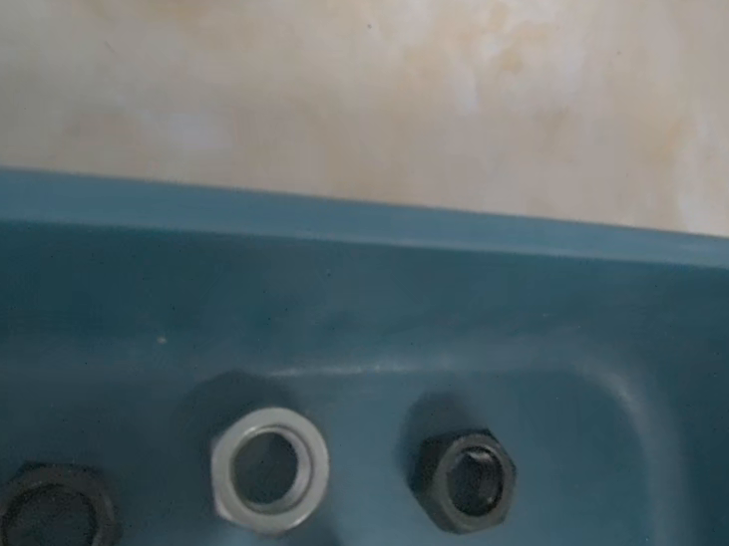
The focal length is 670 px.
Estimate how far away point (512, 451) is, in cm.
16.4
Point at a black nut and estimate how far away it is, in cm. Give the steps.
Pixel: (467, 473)
Opposite edges: (415, 491), (514, 474)
Apparent size = √((514 − 415)² + (491 − 474)²) = 100 px
Real size ≈ 2.3 cm
Depth = focal length × real size / apparent size = 670 × 2.3 / 100 = 15.4 cm
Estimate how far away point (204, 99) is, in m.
0.14
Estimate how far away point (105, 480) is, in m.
0.12
